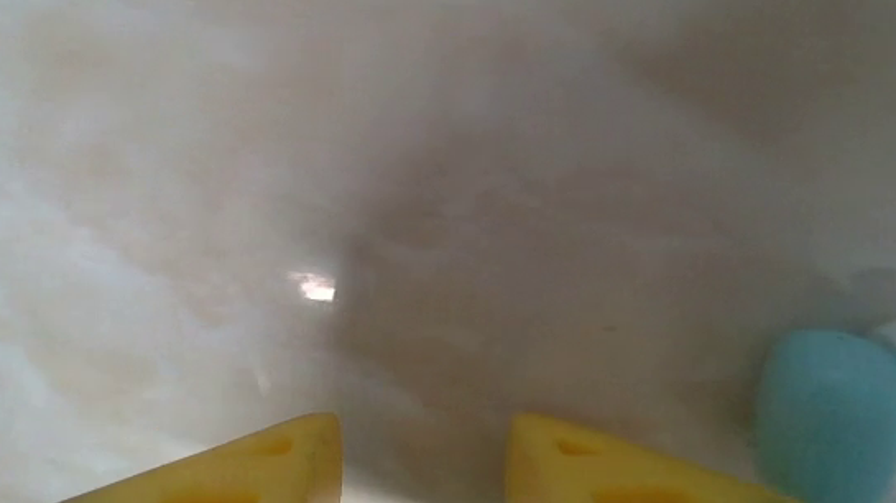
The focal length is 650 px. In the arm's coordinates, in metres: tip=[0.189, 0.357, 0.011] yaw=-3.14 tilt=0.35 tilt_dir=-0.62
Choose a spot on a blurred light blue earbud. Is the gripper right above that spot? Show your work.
Blurred light blue earbud: at (824, 421)
Spot straight below the gripper: (432, 433)
Offset right in the image ~ 0.048 m
Offset up in the image ~ 0.014 m
Image right, in the arm's axes = (cos(yaw), sin(yaw)) = (cos(-3.14), sin(-3.14)) = (-1.000, -0.002)
Image up, in the arm's axes = (-sin(yaw), cos(yaw)) = (0.002, -1.000)
Move = offset right * image right + offset up * image up = 0.048 * (-1.000, -0.002) + 0.014 * (0.002, -1.000) = (-0.048, -0.014) m
Target = tip + move = (0.189, 0.357) + (-0.048, -0.014) = (0.141, 0.343) m
Distance to move = sqrt((-0.048)**2 + (-0.014)**2) = 0.050 m
Lined up (within 0.02 m)? 0.050 >= 0.02, so no
